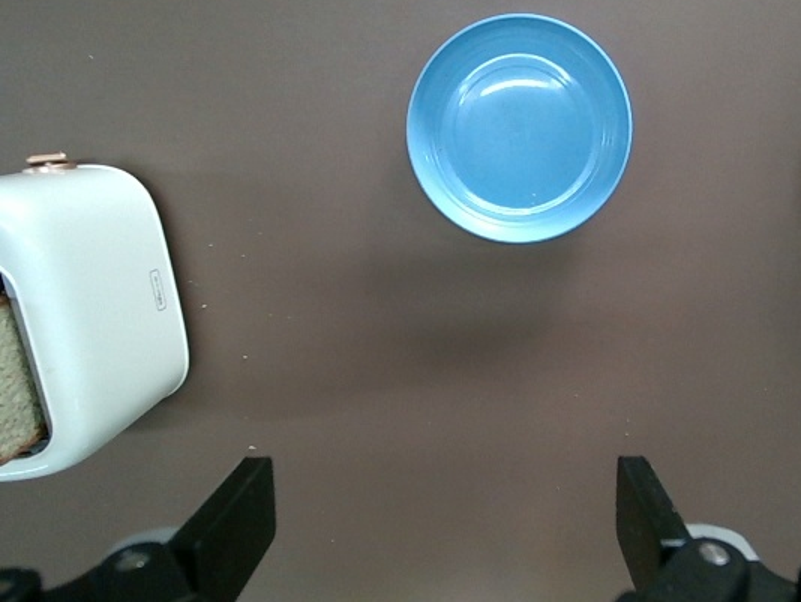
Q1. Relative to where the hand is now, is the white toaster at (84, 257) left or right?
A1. Left.

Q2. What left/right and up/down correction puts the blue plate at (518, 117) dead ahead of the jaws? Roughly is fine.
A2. 4 cm right and 15 cm up.

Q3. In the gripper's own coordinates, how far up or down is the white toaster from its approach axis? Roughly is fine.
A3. 3 cm up.

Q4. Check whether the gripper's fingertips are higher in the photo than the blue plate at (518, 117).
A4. No.

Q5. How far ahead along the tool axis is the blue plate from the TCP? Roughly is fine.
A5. Roughly 38 cm.

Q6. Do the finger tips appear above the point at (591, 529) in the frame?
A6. Yes.

